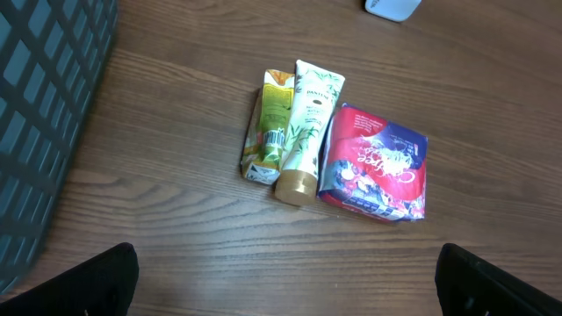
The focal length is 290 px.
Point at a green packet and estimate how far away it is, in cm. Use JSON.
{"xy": [262, 154], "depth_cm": 31.0}
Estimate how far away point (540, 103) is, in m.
0.565
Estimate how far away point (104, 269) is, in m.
0.079
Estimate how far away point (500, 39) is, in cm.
59.5
